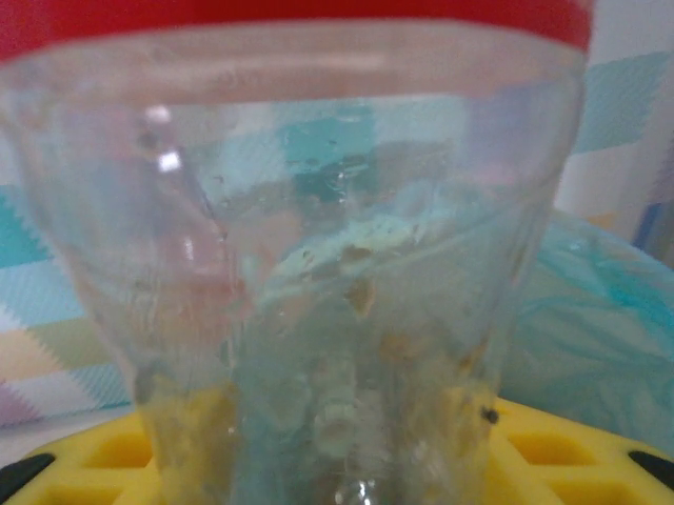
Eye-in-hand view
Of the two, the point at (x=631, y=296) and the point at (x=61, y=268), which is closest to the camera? the point at (x=631, y=296)
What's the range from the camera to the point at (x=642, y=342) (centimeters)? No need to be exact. about 22 cm
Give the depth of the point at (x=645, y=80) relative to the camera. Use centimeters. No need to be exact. about 38 cm
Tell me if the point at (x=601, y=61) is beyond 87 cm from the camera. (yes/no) no
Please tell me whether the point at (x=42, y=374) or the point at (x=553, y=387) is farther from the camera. the point at (x=42, y=374)
